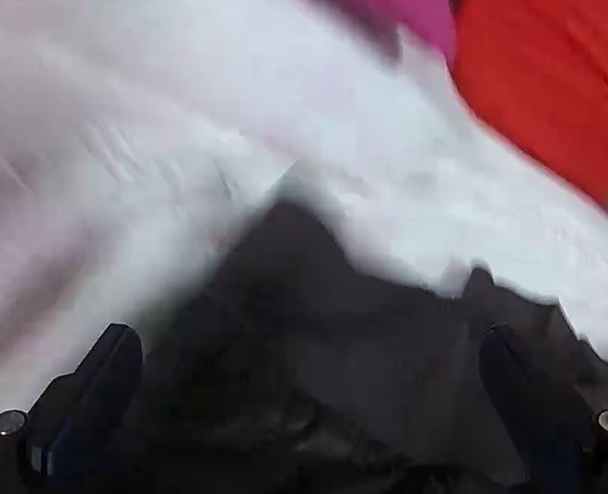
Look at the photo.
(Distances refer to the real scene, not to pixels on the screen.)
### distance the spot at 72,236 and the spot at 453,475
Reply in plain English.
A string stretched from the spot at 72,236 to the spot at 453,475 would measure 224 mm.

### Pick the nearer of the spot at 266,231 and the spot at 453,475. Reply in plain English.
Out of the spot at 266,231 and the spot at 453,475, closest to the camera is the spot at 453,475.

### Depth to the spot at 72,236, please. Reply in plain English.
From where the picture was taken, the spot at 72,236 is about 204 mm away.

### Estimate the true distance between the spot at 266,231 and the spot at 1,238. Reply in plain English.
The distance separating the spot at 266,231 and the spot at 1,238 is roughly 151 mm.

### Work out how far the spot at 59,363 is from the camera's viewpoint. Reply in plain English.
From the lens, the spot at 59,363 is about 170 mm away.

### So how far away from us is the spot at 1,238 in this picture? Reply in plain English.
The distance between the camera and the spot at 1,238 comes out to 185 mm.

